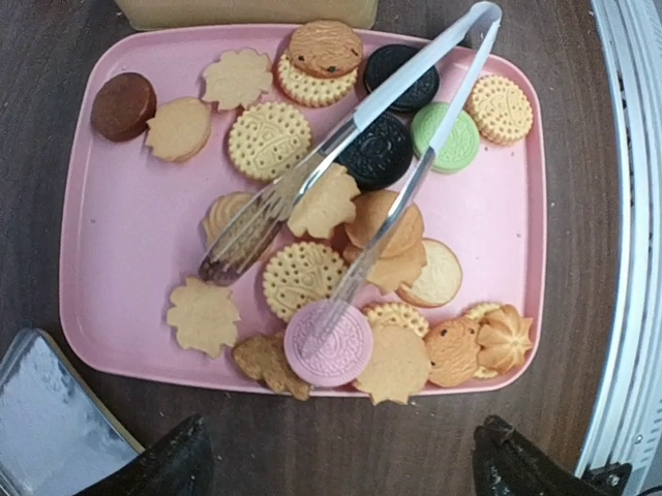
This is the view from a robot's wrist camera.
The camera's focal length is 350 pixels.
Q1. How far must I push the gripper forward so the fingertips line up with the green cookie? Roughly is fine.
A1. approx. 6in

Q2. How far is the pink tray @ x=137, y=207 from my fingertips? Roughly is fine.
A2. approx. 7in

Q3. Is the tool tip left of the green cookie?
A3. yes

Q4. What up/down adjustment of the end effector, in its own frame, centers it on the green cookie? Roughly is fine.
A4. 3in up

